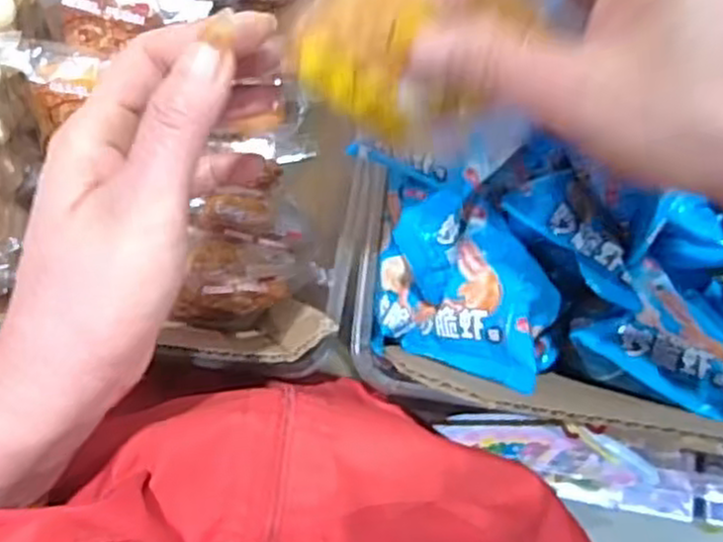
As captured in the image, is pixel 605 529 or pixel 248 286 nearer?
pixel 248 286

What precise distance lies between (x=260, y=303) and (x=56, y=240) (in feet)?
0.669

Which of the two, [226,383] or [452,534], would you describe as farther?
[226,383]

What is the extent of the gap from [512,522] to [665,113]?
17.5 centimetres

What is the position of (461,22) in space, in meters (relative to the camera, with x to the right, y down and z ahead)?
(0.029, -0.079, 0.248)

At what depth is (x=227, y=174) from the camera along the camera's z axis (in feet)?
1.022

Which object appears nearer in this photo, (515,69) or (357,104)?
(515,69)

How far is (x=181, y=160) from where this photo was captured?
0.227m

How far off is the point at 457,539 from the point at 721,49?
6.11 inches

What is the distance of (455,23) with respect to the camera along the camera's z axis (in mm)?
249

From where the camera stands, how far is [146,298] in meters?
0.230

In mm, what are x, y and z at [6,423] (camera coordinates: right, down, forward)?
(-114, 49, 226)

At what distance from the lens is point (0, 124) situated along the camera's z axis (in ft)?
1.092

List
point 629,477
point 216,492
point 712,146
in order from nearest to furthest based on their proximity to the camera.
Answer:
point 712,146
point 216,492
point 629,477

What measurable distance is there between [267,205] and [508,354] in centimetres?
16.4

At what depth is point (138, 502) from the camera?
0.793ft

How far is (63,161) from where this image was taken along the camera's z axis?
23.6cm

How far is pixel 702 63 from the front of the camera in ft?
0.722

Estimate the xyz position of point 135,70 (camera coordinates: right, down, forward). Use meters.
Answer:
(-0.080, -0.070, 0.253)

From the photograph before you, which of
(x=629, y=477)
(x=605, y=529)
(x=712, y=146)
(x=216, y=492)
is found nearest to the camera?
(x=712, y=146)

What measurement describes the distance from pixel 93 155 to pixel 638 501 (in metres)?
0.742

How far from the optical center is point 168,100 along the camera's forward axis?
22.9 cm

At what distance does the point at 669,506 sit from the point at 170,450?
2.213 ft
